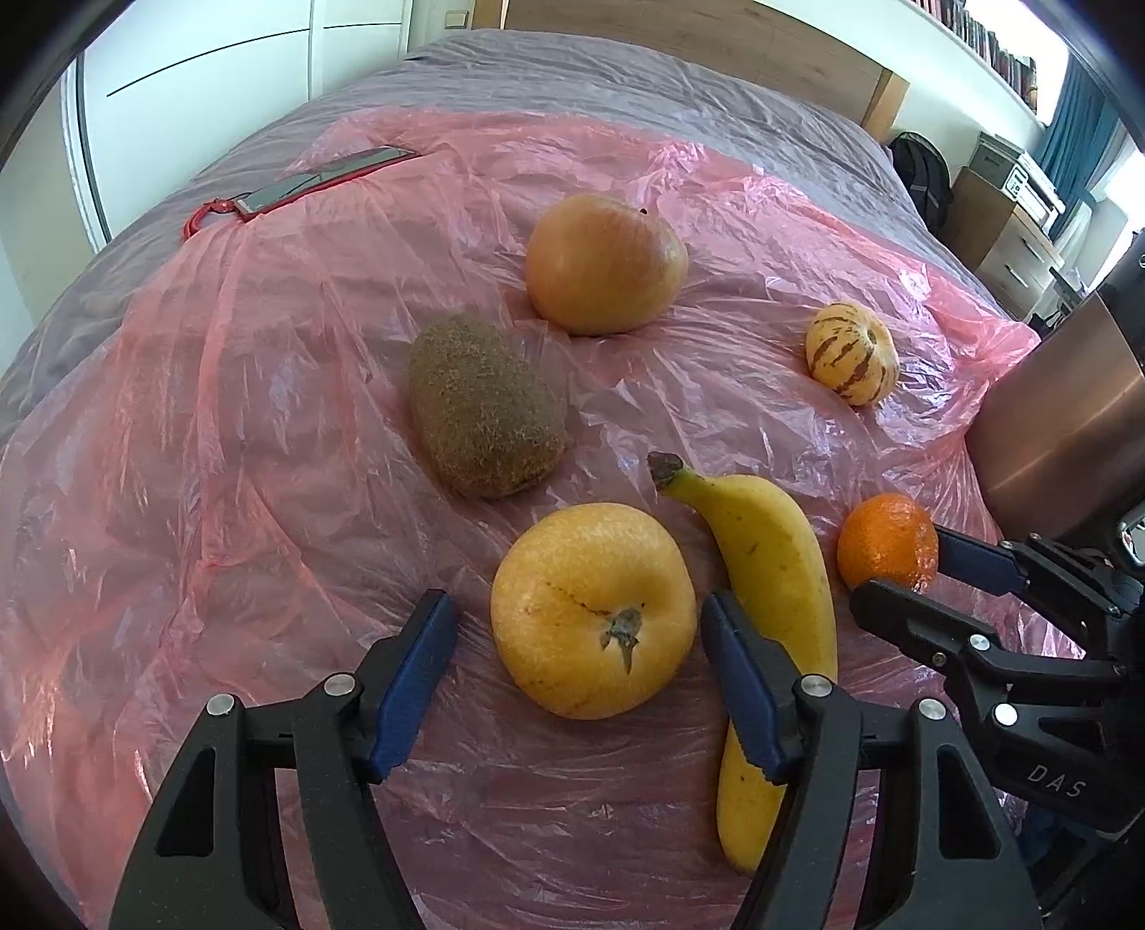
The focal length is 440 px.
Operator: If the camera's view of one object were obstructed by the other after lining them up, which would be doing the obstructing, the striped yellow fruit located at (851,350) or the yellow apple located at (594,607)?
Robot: the yellow apple
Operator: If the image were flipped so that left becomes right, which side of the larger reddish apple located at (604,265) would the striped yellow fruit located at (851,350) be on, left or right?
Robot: left
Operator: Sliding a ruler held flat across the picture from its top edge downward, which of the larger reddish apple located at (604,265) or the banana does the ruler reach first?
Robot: the larger reddish apple
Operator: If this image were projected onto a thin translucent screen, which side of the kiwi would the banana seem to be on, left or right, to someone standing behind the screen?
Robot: left
